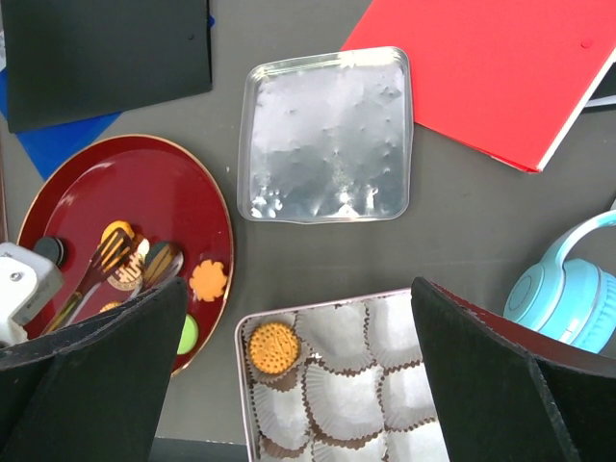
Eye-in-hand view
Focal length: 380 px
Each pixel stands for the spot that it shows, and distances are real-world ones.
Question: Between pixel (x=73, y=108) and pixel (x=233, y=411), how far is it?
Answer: Best guess: 17.6in.

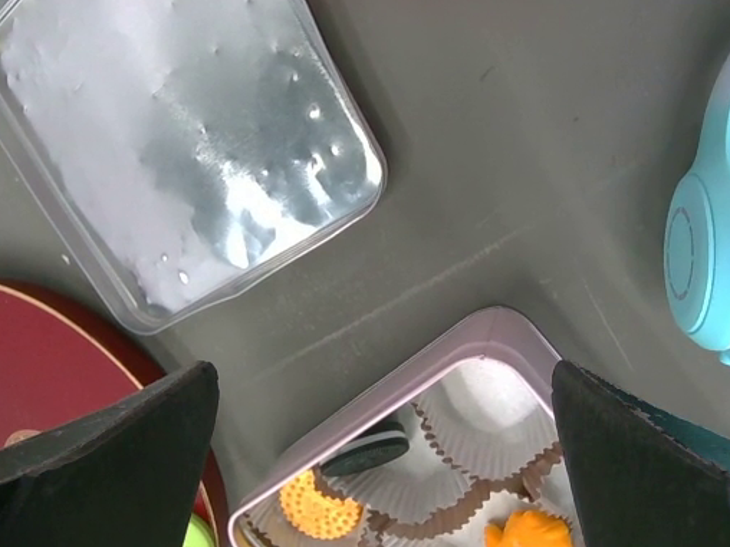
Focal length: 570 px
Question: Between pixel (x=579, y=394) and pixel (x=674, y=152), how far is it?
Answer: Best guess: 5.8in.

